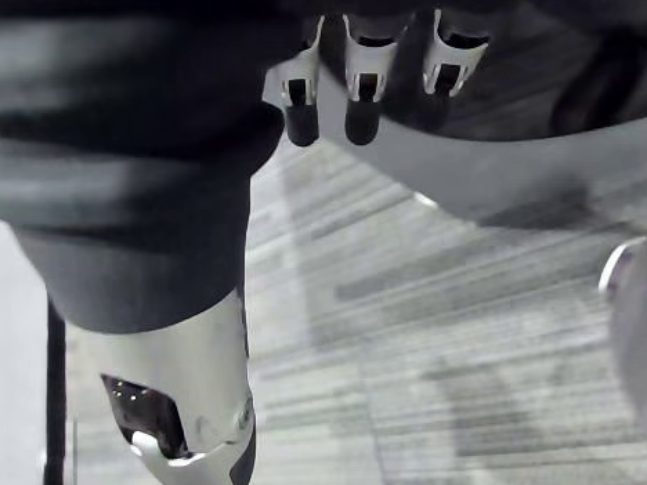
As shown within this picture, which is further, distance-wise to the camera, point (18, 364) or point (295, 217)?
point (18, 364)

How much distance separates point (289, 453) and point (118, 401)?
2.472ft

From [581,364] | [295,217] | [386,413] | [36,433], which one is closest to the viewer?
[581,364]

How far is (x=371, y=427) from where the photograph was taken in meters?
0.66

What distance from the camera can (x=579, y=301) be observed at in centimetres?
52.6

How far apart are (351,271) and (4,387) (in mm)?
1011

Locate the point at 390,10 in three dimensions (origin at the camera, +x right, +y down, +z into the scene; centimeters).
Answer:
(1.1, -3.7, 6.6)

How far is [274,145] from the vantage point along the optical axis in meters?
0.07

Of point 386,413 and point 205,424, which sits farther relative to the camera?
point 386,413

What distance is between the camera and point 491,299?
58.5cm

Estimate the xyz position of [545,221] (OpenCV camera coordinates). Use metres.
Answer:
(0.299, -0.028, 0.562)

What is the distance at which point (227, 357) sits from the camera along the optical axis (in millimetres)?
81

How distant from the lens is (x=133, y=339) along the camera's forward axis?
2.74 inches

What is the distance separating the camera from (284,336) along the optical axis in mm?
800

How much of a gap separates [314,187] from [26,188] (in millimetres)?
767

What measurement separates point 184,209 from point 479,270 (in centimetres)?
59.7

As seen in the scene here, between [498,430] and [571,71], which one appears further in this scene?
[498,430]

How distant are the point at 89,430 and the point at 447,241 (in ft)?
3.64

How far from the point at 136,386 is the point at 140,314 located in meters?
0.02

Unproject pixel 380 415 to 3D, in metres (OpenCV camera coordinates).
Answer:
(0.090, 0.271, 0.655)

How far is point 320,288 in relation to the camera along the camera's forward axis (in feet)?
2.52

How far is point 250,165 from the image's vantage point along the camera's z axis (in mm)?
65

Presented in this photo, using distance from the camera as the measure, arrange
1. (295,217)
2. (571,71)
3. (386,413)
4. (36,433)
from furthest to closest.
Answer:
(36,433) > (295,217) > (386,413) > (571,71)
